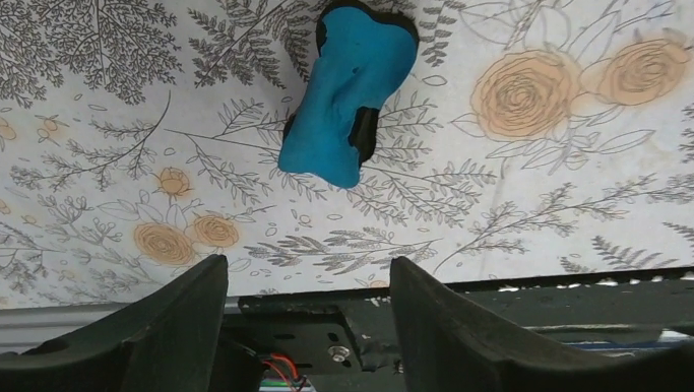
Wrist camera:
I'd like the distance from the camera to the point at 74,0. Give it in inches.
6.7 inches
Does the camera see the point at 260,233 at a greater distance than the point at 590,205?
Yes
is the point at 344,354 more distant from the lens than the point at 165,343
Yes
Is the point at 336,243 more in the foreground than the point at 172,48?
No
Straight-line distance, the point at 165,343 to the point at 336,243, in inches?
6.5 inches
